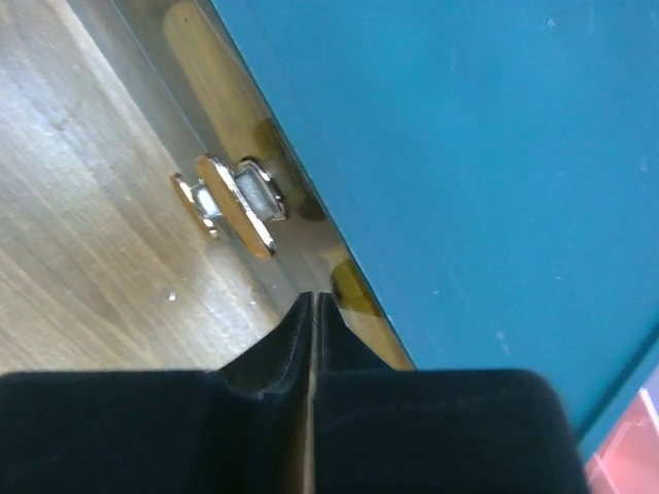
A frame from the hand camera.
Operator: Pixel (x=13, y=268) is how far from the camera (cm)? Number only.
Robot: 20.4
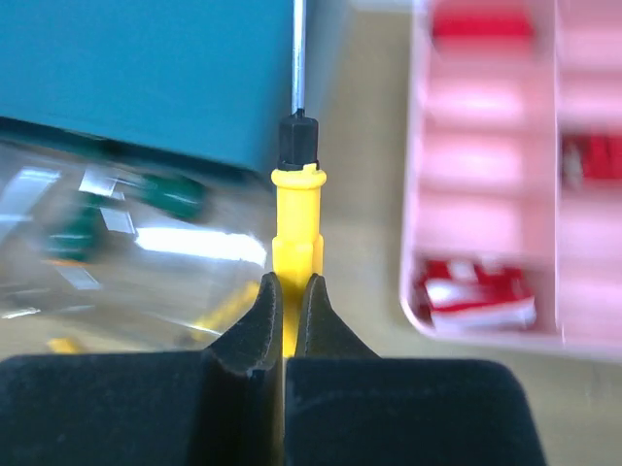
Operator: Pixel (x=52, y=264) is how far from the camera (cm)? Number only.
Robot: 41.9
